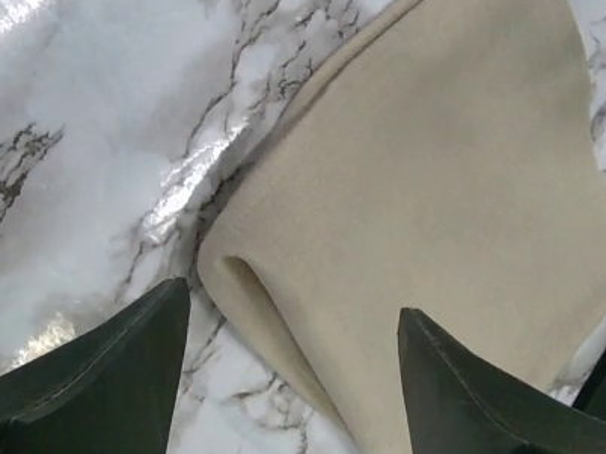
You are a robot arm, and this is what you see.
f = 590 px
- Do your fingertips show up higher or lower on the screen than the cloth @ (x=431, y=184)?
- lower
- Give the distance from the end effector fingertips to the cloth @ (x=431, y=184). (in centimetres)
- 18.3 cm
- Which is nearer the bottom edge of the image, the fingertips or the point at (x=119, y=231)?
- the fingertips
